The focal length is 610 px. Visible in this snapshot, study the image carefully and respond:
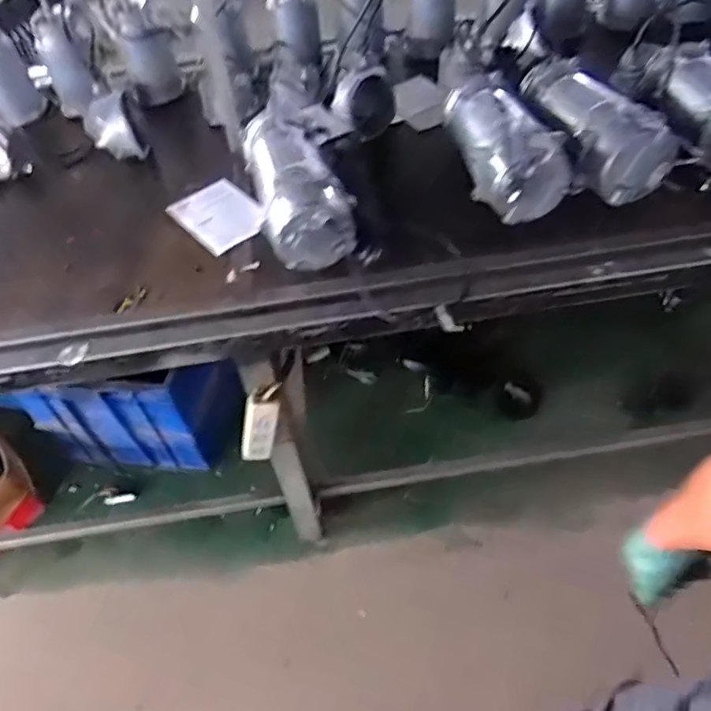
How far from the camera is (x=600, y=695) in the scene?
4.035 feet

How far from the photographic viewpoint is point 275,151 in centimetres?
109.4

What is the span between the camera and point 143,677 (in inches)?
49.24

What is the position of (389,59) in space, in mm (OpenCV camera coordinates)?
(87, -768, 1581)

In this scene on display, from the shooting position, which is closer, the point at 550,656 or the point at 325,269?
the point at 325,269

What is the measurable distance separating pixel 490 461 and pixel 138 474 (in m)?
1.059

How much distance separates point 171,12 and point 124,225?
0.526 metres

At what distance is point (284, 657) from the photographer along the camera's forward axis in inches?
50.33

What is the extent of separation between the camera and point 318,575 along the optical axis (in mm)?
1418

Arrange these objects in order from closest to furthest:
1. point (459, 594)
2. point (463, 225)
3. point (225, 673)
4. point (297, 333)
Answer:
point (297, 333)
point (225, 673)
point (459, 594)
point (463, 225)

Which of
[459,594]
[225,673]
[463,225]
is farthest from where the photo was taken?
[463,225]

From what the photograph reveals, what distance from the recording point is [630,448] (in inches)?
59.97

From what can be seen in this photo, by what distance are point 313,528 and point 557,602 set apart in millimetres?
612

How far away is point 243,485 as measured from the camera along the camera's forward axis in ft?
5.742

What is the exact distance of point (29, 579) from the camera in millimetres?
1773

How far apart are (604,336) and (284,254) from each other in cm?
141.9

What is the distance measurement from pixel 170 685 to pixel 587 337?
1611 mm

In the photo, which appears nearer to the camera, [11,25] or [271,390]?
[271,390]

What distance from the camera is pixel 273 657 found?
127.8 cm

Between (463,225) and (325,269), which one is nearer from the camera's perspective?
(325,269)

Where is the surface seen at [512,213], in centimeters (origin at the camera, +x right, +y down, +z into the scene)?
(27.0, -24.5, 104.8)

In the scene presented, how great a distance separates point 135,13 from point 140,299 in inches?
31.74

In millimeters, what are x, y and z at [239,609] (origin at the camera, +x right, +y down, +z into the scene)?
(-250, 546, 1309)
